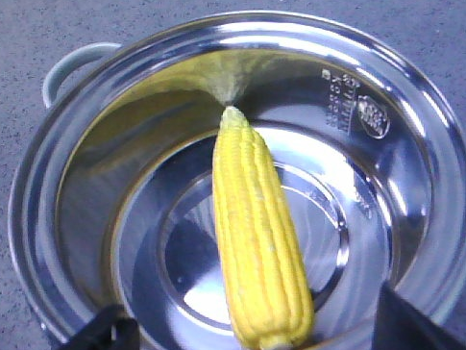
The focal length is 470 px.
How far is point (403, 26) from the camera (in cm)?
47.2
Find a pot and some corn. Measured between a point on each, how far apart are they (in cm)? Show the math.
Pot: pixel (110, 212), depth: about 31.2 cm
Corn: pixel (262, 267), depth: about 25.9 cm
Difference in the image plane: about 10.2 cm
Depth difference = 31.2 - 25.9 = 5.3 cm
Straight-line distance = sqrt(difference in the image plane^2 + depth difference^2) = sqrt(10.2^2 + 5.3^2) = 11.5 cm
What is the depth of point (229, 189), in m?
0.291
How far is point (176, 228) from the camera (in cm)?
35.0
